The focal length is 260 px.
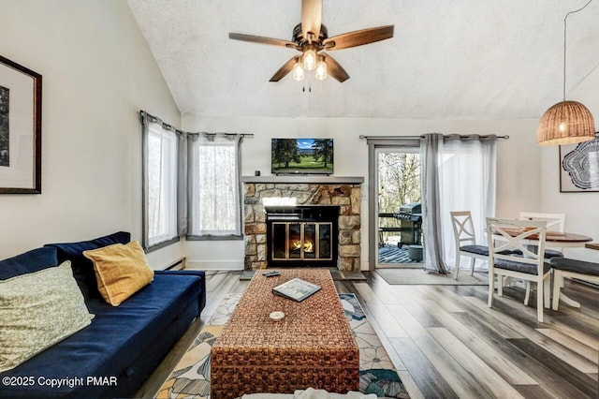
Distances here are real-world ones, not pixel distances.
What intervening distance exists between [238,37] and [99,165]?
174 cm

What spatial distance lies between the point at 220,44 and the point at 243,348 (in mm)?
3397

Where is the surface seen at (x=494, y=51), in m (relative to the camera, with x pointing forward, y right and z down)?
(3.33, 2.55, -1.92)

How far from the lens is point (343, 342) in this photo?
1.41 m

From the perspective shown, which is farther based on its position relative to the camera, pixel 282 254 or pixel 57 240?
pixel 282 254

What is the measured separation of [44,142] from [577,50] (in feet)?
19.4

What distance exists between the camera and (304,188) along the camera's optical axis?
13.2 ft

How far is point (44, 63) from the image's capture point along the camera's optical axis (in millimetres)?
1891

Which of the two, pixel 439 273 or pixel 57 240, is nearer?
pixel 57 240

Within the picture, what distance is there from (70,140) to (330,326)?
2498 millimetres

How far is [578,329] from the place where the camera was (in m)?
2.35

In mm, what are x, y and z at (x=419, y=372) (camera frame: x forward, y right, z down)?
(1804, 849, 1219)

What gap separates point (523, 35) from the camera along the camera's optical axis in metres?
3.16

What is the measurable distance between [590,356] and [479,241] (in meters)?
2.41

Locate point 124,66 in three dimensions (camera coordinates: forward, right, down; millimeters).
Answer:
(2760, -1895, -1430)

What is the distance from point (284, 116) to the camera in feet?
13.9

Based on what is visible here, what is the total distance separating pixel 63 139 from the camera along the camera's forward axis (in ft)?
6.71

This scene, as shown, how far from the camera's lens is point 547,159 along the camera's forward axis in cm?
420

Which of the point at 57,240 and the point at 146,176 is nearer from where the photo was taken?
the point at 57,240

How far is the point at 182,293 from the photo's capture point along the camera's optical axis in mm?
2117

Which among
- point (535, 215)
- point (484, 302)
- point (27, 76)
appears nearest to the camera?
point (27, 76)

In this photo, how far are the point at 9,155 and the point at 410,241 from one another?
495cm

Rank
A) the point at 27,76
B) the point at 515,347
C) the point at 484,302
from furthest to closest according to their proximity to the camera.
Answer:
the point at 484,302 → the point at 515,347 → the point at 27,76
